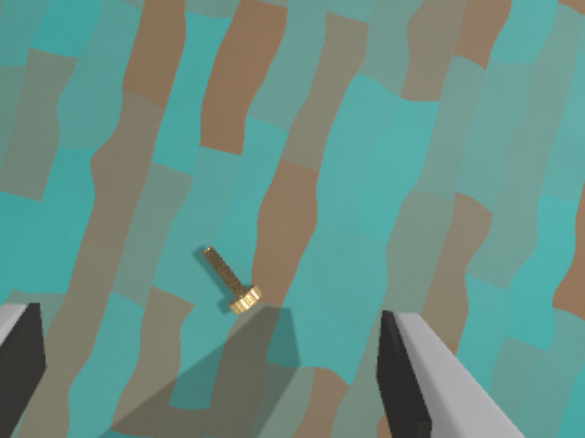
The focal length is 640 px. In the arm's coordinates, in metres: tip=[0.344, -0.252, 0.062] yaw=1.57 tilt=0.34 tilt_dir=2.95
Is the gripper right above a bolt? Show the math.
Bolt: at (232, 283)
Going straight down, the gripper lands at: (212, 304)
Gap right in the image ≈ 0.005 m
Gap up in the image ≈ 0.007 m
Image right, in the arm's axes = (cos(yaw), sin(yaw)) = (cos(1.57), sin(1.57)) = (0.001, 1.000)
Image up, in the arm's axes = (-sin(yaw), cos(yaw)) = (-1.000, 0.001)
Move = gap right × image right + gap up × image up = 0.005 × (0.001, 1.000) + 0.007 × (-1.000, 0.001) = (-0.007, 0.005) m
Target = tip + move = (0.344, -0.252) + (-0.007, 0.005) = (0.337, -0.247) m
Distance to move = √((-0.007)² + 0.005²) = 0.009 m
Lined up (within 0.02 m)? 0.009 < 0.02, so yes
